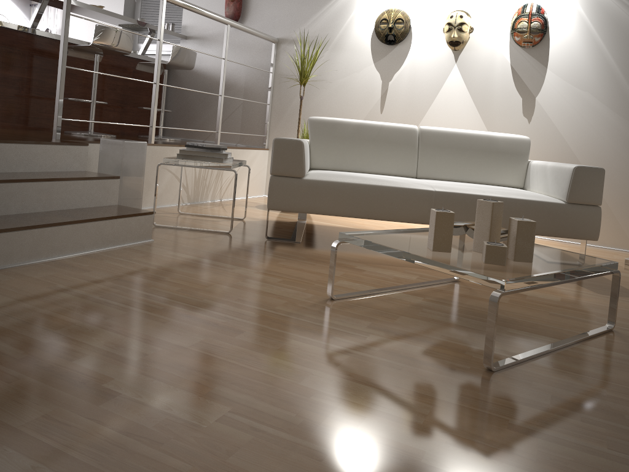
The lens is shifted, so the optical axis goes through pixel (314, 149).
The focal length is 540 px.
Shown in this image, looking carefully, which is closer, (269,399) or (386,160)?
(269,399)

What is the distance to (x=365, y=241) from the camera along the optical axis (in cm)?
191

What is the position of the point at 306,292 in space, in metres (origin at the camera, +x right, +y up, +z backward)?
(-0.03, -0.55, -2.07)

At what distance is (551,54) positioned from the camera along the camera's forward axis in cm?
402

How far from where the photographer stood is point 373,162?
3.46m

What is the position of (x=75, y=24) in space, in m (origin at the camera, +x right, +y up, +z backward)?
(-2.80, 1.46, -6.30)

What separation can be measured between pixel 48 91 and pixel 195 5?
147 cm

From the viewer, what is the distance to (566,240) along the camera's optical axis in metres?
3.95

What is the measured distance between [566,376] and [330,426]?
0.77m

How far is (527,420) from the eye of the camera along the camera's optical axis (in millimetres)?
1221

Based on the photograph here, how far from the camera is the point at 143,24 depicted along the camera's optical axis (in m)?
5.01

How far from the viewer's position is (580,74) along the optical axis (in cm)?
393

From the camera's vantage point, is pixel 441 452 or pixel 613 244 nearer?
pixel 441 452

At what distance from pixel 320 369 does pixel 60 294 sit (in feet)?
3.12

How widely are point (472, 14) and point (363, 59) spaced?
0.97 metres

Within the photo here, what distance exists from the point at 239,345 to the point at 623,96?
345cm

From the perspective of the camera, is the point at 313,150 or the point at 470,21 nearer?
the point at 313,150

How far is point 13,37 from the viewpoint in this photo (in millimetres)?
4080

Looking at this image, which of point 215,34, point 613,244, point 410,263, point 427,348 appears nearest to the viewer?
point 427,348

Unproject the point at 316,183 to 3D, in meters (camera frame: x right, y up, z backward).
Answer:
(0.01, -0.18, -2.87)

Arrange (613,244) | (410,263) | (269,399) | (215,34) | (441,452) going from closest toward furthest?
1. (441,452)
2. (269,399)
3. (410,263)
4. (613,244)
5. (215,34)

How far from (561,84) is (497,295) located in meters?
2.98

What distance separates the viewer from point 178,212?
12.0ft
